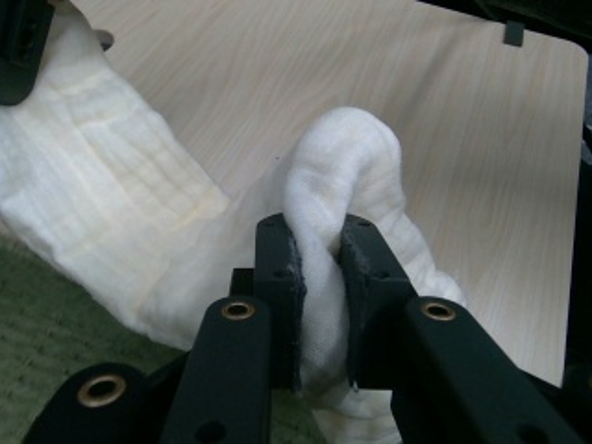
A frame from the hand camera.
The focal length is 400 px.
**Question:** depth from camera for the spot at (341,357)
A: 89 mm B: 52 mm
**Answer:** A

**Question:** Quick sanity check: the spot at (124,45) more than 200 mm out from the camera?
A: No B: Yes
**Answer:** B

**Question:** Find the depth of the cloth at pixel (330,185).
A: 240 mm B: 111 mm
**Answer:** B

